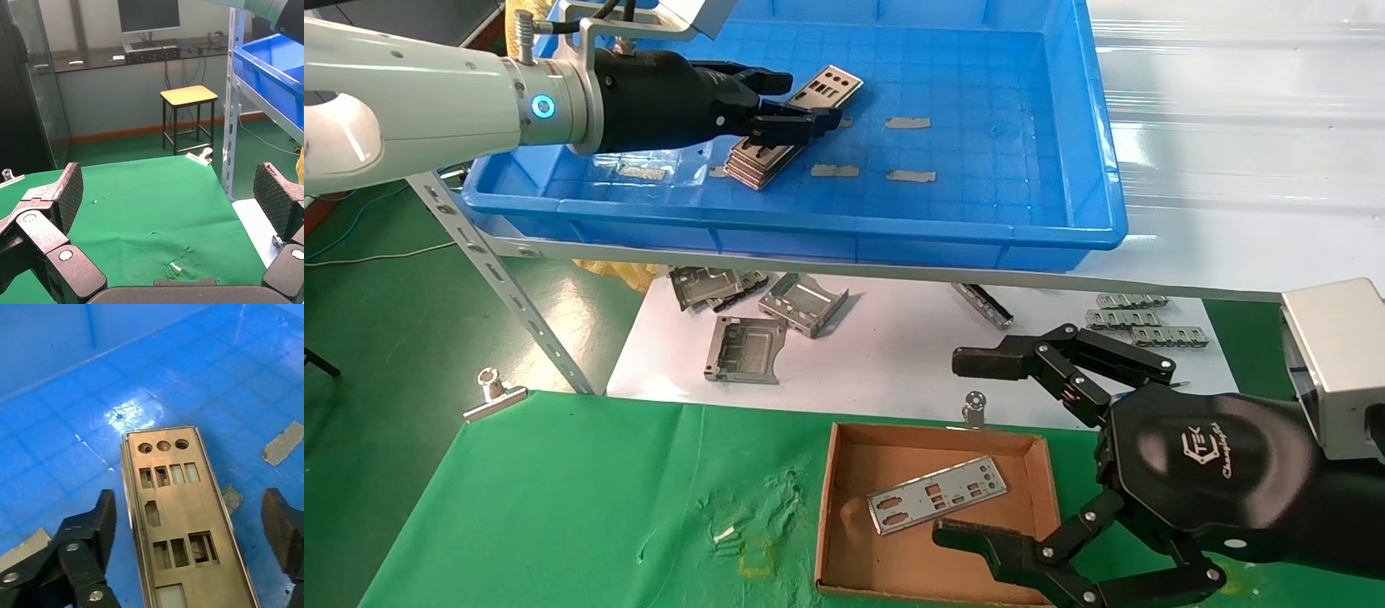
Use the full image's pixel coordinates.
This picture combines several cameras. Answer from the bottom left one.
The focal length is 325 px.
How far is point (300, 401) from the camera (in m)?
0.24
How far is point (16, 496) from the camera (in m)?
0.17
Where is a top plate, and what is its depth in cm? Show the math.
Position in the image: (186, 535)
Endpoints: (137, 547), (233, 530)
Size in the image = √((233 − 137)² + (547 − 530)²) = 97 px
Actual size ≈ 4.8 cm
Distance from the camera = focal length × actual size ÷ size in the image = 325 × 4.8 ÷ 97 = 16.1 cm
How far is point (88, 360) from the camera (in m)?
0.24
